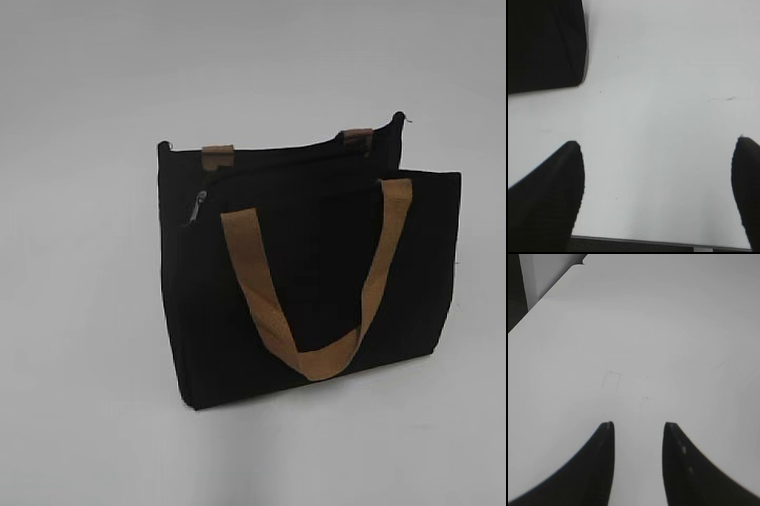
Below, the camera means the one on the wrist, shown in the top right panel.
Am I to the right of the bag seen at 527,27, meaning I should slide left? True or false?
True
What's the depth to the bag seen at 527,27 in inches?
The distance from the camera to the bag seen at 527,27 is 12.9 inches.
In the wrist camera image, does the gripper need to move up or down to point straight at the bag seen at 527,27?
To be aimed dead at the bag seen at 527,27, I should move in my camera view up.
